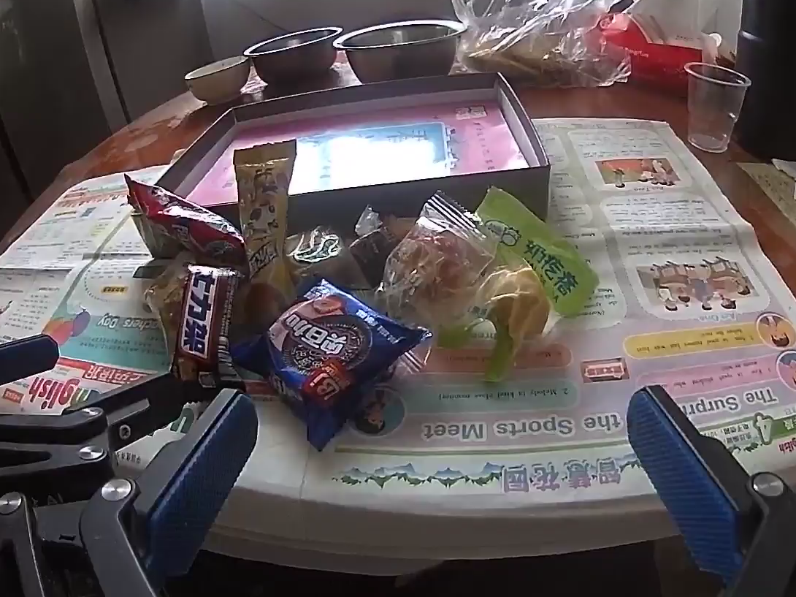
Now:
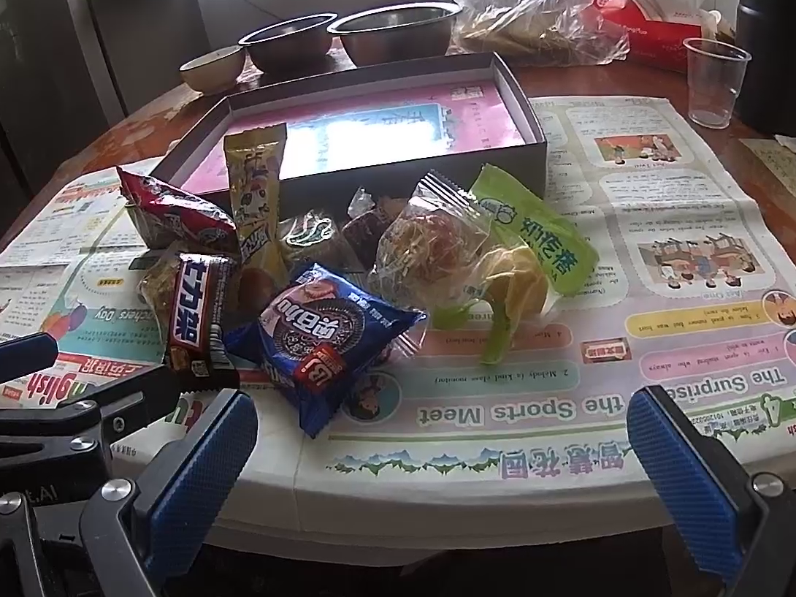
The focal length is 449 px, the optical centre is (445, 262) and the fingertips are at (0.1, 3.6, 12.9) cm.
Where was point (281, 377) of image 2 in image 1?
[288, 391]
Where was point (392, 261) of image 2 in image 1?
[399, 280]
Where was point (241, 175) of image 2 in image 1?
[250, 190]
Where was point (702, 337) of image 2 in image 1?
[698, 357]
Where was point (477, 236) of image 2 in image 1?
[483, 257]
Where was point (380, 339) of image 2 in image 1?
[386, 356]
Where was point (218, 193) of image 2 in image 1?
[225, 206]
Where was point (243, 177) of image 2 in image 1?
[253, 193]
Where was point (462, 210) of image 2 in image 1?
[468, 232]
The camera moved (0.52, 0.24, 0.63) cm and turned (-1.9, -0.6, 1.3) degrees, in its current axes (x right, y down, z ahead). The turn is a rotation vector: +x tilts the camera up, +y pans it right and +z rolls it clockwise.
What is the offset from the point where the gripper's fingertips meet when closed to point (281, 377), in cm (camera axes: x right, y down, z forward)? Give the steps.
In image 1: (288, 391)
Lens distortion: too large to triangulate
Depth by eye ~ 18.0 cm
Right of the camera ~ -7.1 cm
Down from the camera ~ 5.0 cm
From the fingertips = (right, down, depth) - fingertips = (-7.1, 5.0, 18.0) - (0.1, 3.6, 12.9) = (-7.2, 1.4, 5.1) cm
Is that point where the fingertips would close? no
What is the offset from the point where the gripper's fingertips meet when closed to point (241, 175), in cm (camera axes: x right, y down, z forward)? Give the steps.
In image 1: (250, 190)
Lens distortion: too large to triangulate
Depth by eye ~ 22.9 cm
Right of the camera ~ -11.4 cm
Down from the camera ~ -4.8 cm
From the fingertips = (right, down, depth) - fingertips = (-11.4, -4.8, 22.9) - (0.1, 3.6, 12.9) = (-11.5, -8.4, 10.0) cm
Is that point where the fingertips would close? no
